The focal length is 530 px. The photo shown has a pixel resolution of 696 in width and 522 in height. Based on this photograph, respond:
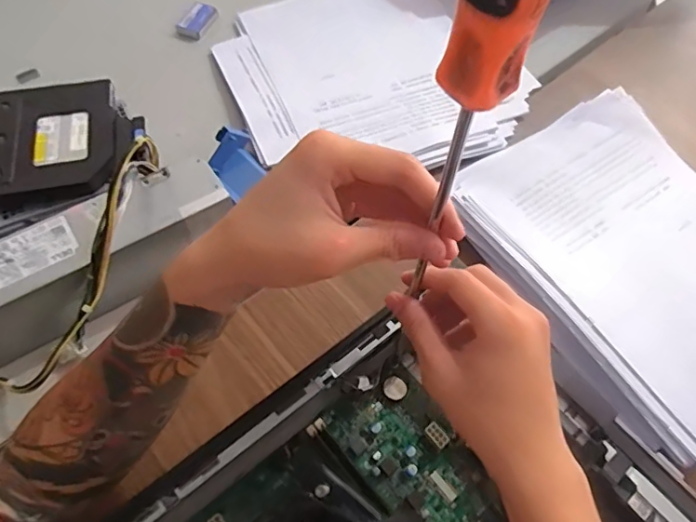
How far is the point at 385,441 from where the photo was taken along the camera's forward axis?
0.43 m

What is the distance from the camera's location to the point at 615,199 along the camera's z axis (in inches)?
19.66

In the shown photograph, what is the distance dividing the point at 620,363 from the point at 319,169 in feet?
1.07

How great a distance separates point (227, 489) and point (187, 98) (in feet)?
1.43

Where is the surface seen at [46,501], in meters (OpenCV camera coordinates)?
(-0.188, 0.151, 0.345)

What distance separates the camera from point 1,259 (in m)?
0.44

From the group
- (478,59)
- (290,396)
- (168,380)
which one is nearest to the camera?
(478,59)

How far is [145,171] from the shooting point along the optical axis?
0.48 m

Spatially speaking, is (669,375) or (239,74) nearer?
(669,375)

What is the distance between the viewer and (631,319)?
449mm

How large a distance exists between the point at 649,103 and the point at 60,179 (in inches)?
25.84

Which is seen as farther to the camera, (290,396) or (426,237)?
(290,396)

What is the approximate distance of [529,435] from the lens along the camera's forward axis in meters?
0.28

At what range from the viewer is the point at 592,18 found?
0.75m

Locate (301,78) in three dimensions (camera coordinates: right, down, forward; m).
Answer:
(-0.053, -0.213, 0.622)

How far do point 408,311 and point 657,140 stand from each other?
1.235 ft

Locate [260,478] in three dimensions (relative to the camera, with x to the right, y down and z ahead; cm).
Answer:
(-6.7, 16.7, 41.5)

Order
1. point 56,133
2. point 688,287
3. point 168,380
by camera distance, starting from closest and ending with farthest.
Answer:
point 168,380
point 688,287
point 56,133

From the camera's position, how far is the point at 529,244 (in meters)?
0.49

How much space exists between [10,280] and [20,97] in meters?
0.22

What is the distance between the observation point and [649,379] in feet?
1.40
